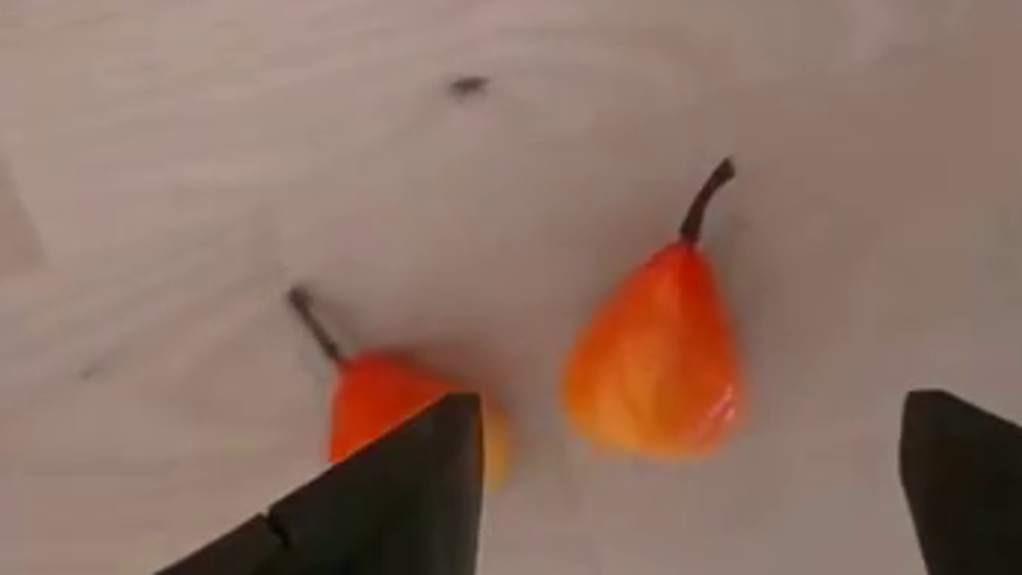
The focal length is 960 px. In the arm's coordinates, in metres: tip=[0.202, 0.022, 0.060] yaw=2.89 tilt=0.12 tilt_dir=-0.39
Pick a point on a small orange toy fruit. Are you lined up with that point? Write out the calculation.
Small orange toy fruit: at (647, 392)
Spot straight below the gripper: (700, 262)
Offset right in the picture ≈ -0.007 m
Offset up in the picture ≈ -0.019 m
Picture right, in the arm's axes = (cos(yaw), sin(yaw)) = (cos(2.89), sin(2.89)) = (-0.969, 0.249)
Picture up, in the arm's axes = (-sin(yaw), cos(yaw)) = (-0.249, -0.969)
Move = offset right × picture right + offset up × picture up = -0.007 × (-0.969, 0.249) + (-0.019) × (-0.249, -0.969) = (0.012, 0.017) m
Target = tip + move = (0.202, 0.022) + (0.012, 0.017) = (0.214, 0.039) m
Length of the move = √(0.012² + 0.017²) = 0.021 m
Lined up (within 0.02 m)? 0.021 ≥ 0.02, so no
